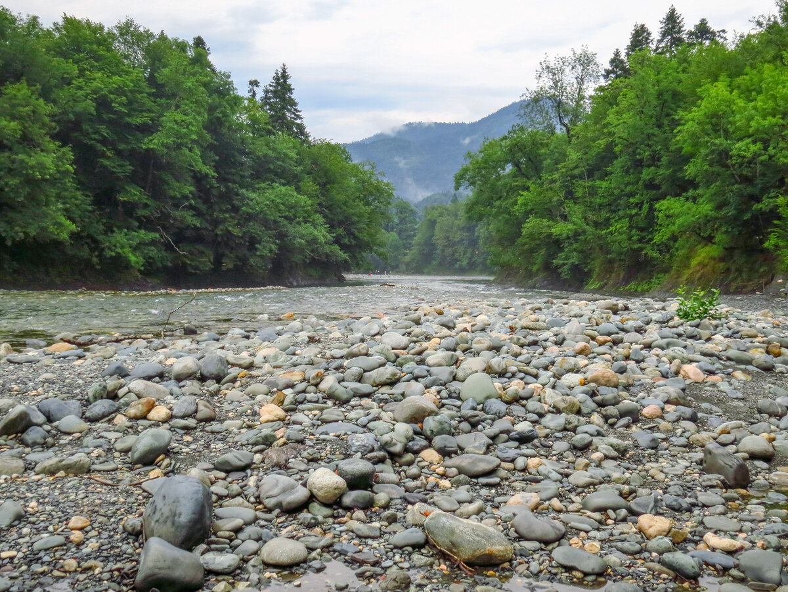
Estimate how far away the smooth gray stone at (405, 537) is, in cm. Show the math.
Edges: (388, 541), (425, 535)
Actual size ≈ 19.0 cm
Size in pixels = √((425 - 388)² + (541 - 535)²) = 37 px
Focal length ≈ 490 px
Depth = focal length × actual size / size in pixels = 490 × 19.0 / 37 = 251.6 cm
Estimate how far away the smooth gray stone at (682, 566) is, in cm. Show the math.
Edges: (663, 553), (699, 574)
Actual size ≈ 19.1 cm
Size in pixels = √((699 - 663)² + (574 - 553)²) = 42 px
Depth = focal length × actual size / size in pixels = 490 × 19.1 / 42 = 222.8 cm
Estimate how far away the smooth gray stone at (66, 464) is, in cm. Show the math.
Edges: (34, 471), (90, 462)
Actual size ≈ 34.2 cm
Size in pixels = √((90 - 34)² + (471 - 462)²) = 57 px
Depth = focal length × actual size / size in pixels = 490 × 34.2 / 57 = 294.0 cm
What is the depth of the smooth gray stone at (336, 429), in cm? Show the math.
Edges: (314, 431), (364, 429)
Actual size ≈ 36.5 cm
Size in pixels = √((364 - 314)² + (431 - 429)²) = 50 px
Depth = focal length × actual size / size in pixels = 490 × 36.5 / 50 = 357.7 cm
